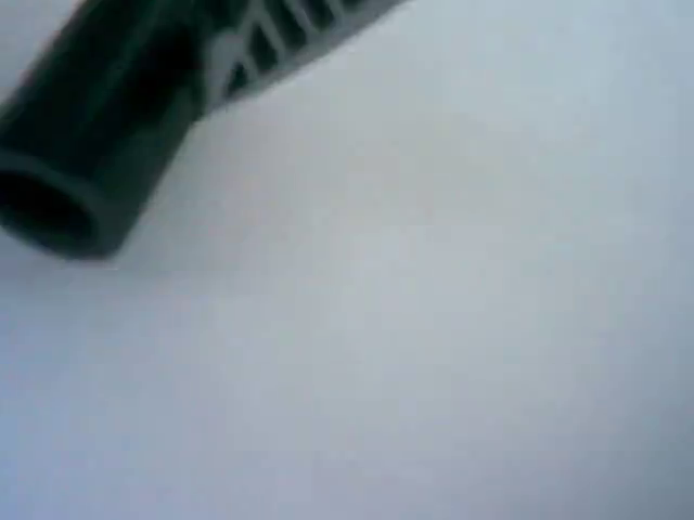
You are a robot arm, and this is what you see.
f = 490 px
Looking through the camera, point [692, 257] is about 14.2 centimeters away.
